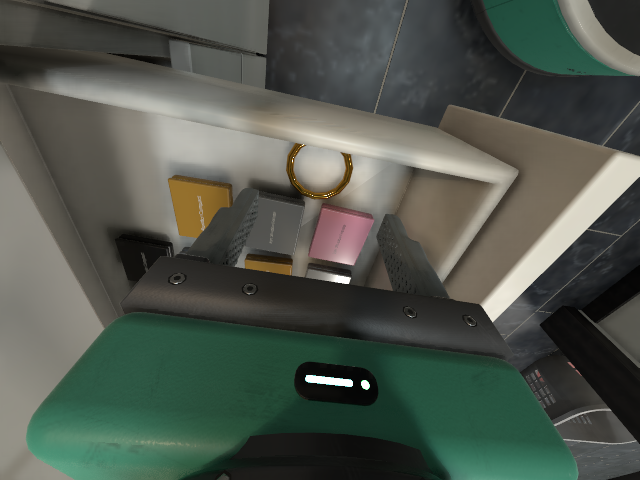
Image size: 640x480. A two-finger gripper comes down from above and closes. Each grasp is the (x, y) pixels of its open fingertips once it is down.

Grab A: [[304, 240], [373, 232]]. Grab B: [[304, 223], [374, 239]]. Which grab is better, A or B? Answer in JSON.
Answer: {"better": "A", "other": "blocked"}

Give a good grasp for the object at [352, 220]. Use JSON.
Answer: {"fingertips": [[308, 226], [367, 242]]}

